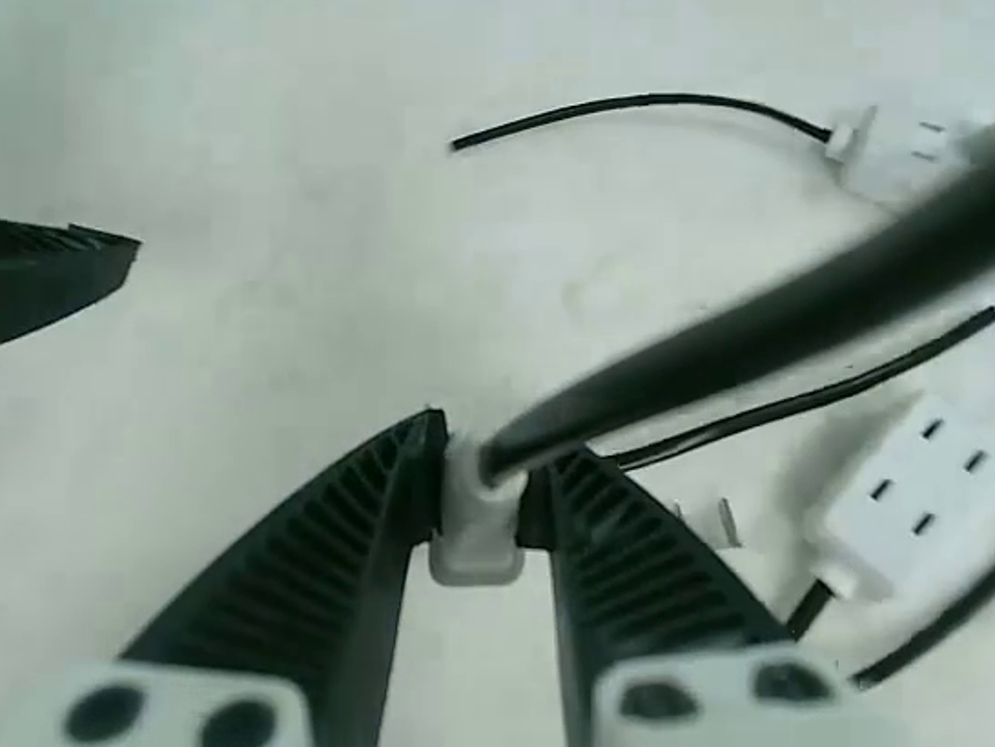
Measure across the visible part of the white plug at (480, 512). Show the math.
True span: about 1.2 cm
Endpoints: (441, 509), (519, 515)
Apparent span = sqrt((519 - 441)^2 + (515 - 509)^2) = 78 px
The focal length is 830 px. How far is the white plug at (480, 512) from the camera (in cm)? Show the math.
Depth = focal length * true span / apparent span = 830 * 1.2 / 78 = 12.8 cm
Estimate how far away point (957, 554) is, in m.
0.22
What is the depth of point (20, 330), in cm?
24.0
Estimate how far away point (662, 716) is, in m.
0.07
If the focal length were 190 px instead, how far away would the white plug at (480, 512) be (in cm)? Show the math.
Depth = focal length * true span / apparent span = 190 * 1.2 / 78 = 2.9 cm
